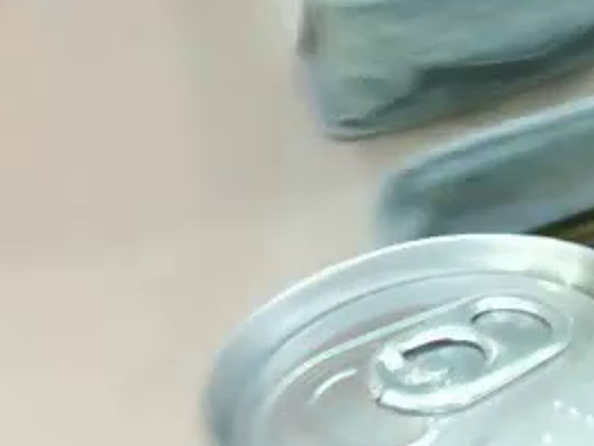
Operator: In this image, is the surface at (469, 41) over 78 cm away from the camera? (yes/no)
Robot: no
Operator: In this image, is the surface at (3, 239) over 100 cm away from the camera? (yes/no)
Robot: no
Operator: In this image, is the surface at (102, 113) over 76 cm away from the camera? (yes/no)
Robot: no
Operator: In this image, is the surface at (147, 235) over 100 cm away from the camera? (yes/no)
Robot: no
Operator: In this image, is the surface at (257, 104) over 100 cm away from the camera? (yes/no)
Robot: no
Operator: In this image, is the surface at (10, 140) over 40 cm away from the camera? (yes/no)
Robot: yes
